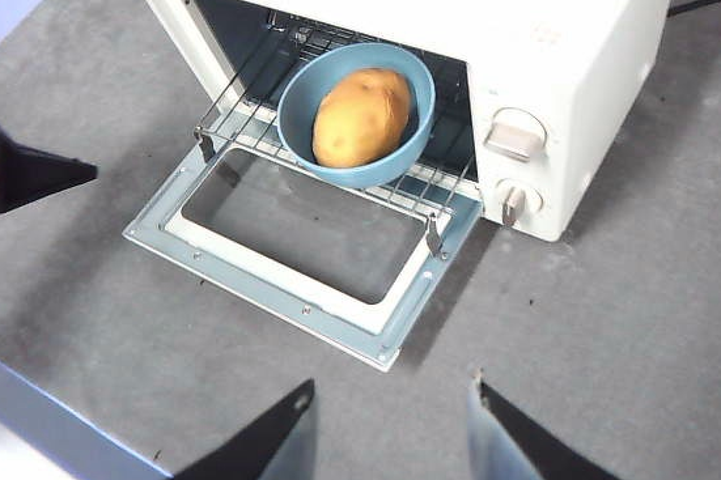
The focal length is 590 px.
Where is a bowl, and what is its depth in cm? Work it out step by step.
Position in the image: (308, 93)
Edges: (355, 43), (355, 188)
Apparent size = 188 - 43 = 145 px
Actual size ≈ 10.5 cm
Distance = focal length × actual size / apparent size = 590 × 10.5 / 145 = 42.7 cm
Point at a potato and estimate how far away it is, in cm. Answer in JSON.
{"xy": [360, 115], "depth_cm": 39.9}
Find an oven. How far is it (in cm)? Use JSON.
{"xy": [541, 22], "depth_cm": 34.2}
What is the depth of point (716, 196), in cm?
50.0
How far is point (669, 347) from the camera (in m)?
0.450
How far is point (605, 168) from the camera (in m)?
0.534
